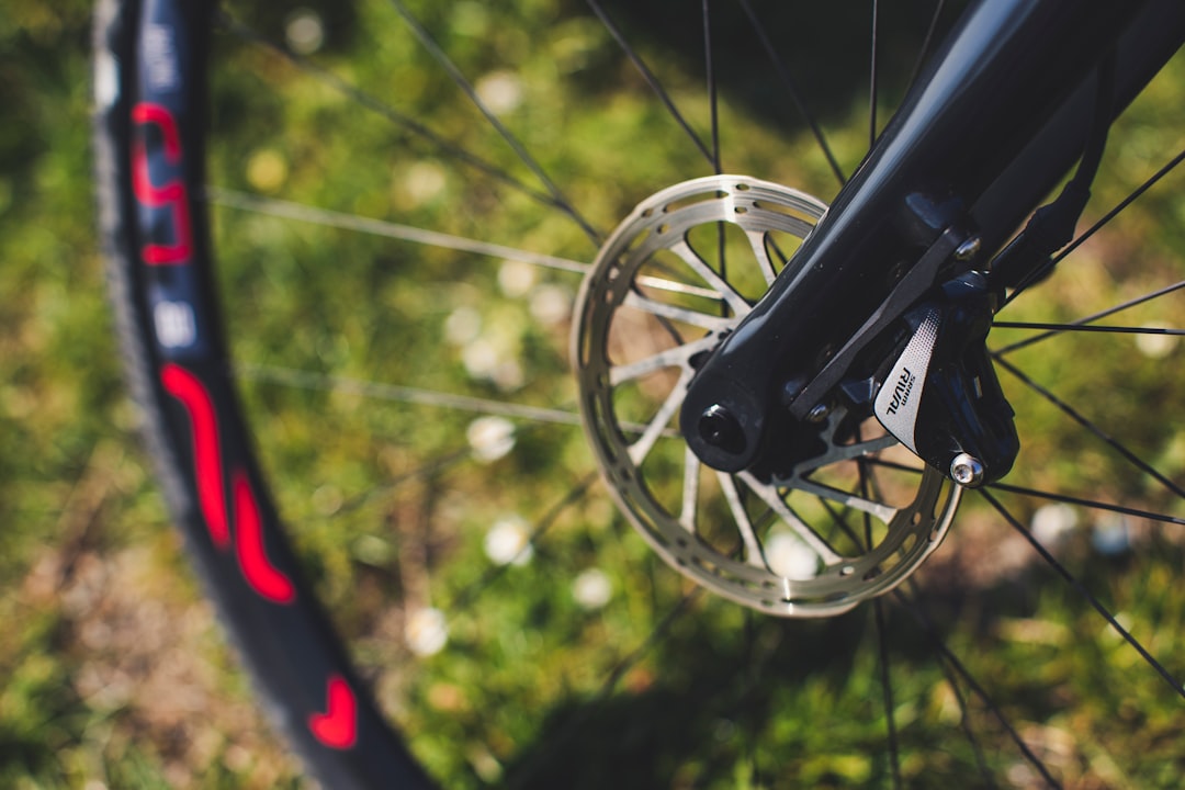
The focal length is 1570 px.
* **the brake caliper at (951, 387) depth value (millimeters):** 507
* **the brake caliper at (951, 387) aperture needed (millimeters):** 40
